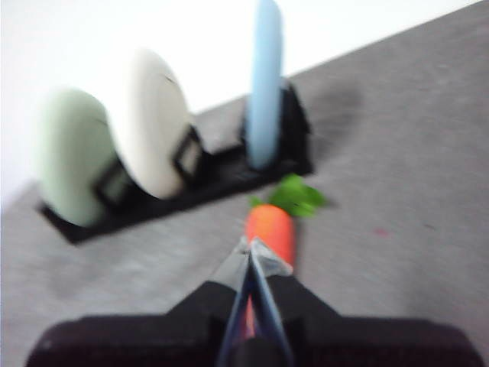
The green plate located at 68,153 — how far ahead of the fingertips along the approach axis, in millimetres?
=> 306 mm
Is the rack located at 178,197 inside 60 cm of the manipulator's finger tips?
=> yes
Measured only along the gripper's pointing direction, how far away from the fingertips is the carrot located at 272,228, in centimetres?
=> 16.3 cm
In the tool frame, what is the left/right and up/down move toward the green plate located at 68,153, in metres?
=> left 0.229 m / down 0.052 m
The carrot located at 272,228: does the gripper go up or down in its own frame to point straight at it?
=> down
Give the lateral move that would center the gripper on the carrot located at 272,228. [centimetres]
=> right 2.0 cm
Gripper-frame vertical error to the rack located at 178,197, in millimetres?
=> down 115 mm
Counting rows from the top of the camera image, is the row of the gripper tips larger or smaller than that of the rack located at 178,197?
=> larger
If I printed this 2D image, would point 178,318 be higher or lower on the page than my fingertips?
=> lower
